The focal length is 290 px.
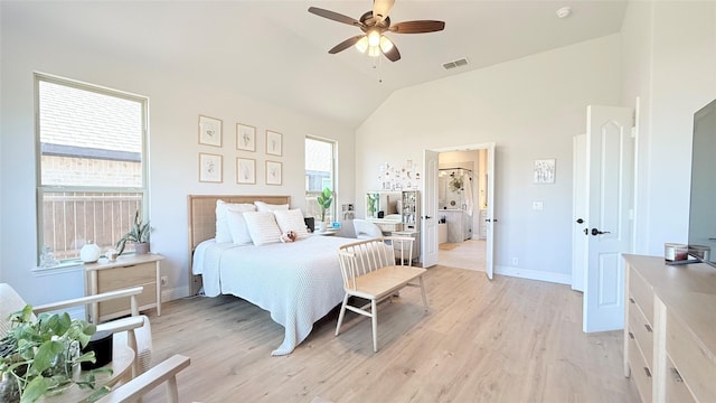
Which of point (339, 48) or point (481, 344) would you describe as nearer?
point (481, 344)

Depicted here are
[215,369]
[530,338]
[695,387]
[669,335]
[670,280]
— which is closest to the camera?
[695,387]

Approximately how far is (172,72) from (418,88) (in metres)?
3.95

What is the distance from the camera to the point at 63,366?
909 mm

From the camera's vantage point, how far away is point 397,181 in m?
5.81

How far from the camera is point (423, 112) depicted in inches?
214

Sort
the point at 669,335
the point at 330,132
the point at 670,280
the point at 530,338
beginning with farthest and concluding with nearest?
the point at 330,132, the point at 530,338, the point at 670,280, the point at 669,335

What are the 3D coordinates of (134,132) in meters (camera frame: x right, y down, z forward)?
(-2.52, -0.78, 3.27)

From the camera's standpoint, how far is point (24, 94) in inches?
100

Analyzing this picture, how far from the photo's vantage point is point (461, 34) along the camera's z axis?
3.71 m

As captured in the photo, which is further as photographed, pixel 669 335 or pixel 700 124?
pixel 700 124

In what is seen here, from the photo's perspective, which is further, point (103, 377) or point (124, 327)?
point (124, 327)

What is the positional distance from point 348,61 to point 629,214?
3939 mm

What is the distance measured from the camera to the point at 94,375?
3.22 ft

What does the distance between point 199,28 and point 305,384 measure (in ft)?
11.6

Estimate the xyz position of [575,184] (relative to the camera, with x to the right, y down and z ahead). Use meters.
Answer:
(2.92, -0.23, 3.89)

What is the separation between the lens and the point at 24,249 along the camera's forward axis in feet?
8.43

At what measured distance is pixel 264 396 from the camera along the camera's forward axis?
1834 mm

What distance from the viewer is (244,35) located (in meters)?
3.39

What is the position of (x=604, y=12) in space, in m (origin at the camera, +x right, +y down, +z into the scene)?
(2.79, -2.13, 3.28)

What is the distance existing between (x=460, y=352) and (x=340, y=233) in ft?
10.6

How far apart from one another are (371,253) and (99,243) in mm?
2893

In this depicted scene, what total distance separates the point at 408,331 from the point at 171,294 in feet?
9.19
